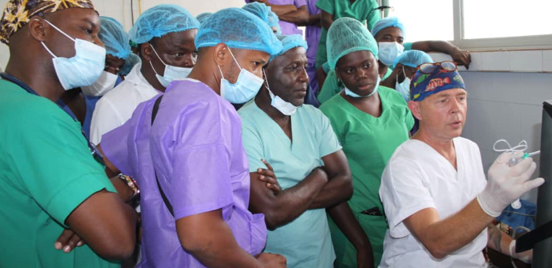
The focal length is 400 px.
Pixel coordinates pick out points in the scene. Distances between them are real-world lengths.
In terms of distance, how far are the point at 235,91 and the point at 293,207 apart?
0.59 metres

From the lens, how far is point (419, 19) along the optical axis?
163 inches

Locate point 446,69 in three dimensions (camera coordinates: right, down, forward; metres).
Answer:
(0.68, -0.26, 1.58)

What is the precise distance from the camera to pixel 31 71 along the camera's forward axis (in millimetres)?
1240

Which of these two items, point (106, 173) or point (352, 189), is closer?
point (106, 173)

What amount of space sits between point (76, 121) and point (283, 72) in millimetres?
1028

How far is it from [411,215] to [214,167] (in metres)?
0.74

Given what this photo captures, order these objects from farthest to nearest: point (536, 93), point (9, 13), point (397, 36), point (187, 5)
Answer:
1. point (187, 5)
2. point (397, 36)
3. point (536, 93)
4. point (9, 13)

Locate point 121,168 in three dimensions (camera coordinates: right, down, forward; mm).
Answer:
(-582, 131, 1494)

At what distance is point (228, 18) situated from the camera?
1406 mm

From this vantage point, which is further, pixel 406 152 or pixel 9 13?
pixel 406 152

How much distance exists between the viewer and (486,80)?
9.91 feet

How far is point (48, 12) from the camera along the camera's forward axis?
1.26 meters

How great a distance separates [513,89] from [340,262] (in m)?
1.78

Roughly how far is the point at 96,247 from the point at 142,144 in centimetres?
32

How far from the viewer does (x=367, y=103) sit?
228 centimetres

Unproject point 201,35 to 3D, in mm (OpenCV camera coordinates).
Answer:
(-268, -352, 1417)

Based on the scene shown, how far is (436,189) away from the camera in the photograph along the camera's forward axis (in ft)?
4.88

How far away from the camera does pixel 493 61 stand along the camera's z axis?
290 centimetres

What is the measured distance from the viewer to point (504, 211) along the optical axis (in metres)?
2.25

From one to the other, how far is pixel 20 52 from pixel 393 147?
1710 millimetres

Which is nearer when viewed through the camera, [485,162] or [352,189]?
[352,189]

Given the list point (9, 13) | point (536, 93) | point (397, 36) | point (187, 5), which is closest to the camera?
point (9, 13)
